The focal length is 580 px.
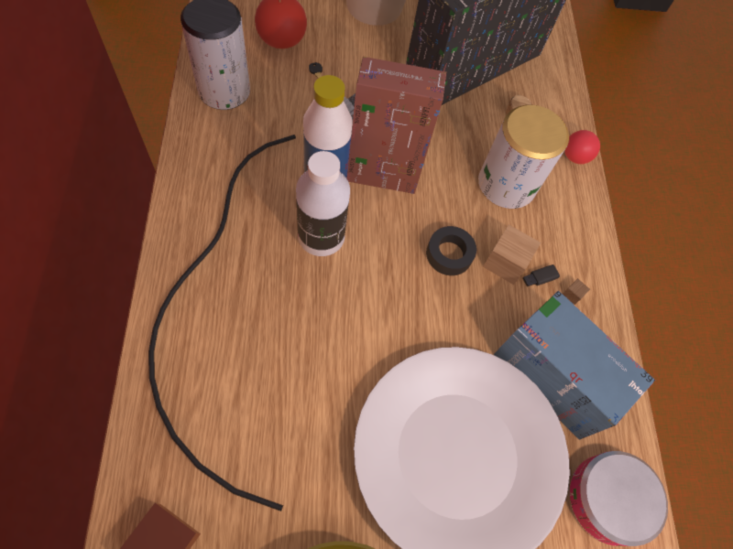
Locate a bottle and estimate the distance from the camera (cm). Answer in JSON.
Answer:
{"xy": [322, 205], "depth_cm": 57.7}

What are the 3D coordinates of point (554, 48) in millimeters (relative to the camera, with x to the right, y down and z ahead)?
(272, -326, 844)

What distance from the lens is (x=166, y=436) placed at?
0.572 meters

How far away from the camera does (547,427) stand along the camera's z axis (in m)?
0.590

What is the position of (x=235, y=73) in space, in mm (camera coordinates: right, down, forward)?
(-156, -240, 697)

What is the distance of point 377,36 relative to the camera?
0.824m

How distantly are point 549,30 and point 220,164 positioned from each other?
475 millimetres

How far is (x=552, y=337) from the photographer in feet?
1.850

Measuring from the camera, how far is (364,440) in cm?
56.7

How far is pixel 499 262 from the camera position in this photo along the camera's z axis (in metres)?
0.655

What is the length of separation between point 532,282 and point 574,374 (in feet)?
0.489

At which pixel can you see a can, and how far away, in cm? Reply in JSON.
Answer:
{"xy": [522, 156], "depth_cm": 62.6}

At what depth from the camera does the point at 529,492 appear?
57.0 cm

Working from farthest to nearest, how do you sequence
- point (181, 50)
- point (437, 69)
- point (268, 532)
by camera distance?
point (181, 50), point (437, 69), point (268, 532)

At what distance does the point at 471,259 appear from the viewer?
664mm

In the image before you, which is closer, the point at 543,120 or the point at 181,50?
the point at 543,120

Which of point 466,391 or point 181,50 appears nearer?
point 466,391

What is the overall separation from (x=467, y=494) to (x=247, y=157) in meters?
0.454

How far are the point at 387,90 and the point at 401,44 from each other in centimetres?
29.6
